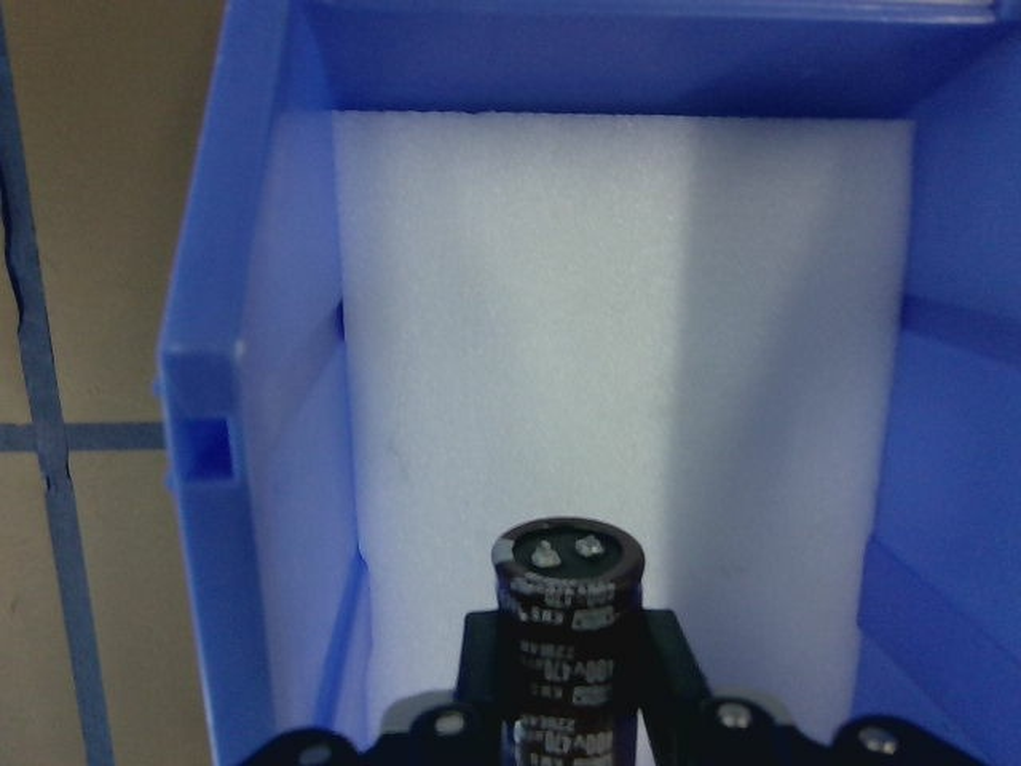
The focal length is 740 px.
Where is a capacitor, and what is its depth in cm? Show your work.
Pixel: (568, 573)
Endpoints: (501, 641), (627, 641)
Span in pixels = 627 − 501 = 126 px
Actual span ≈ 2.4 cm
Distance = focal length × actual span ÷ span in pixels = 740 × 2.4 ÷ 126 = 14.1 cm
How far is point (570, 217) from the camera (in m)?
0.23
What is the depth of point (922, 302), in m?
0.24
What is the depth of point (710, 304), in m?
0.25
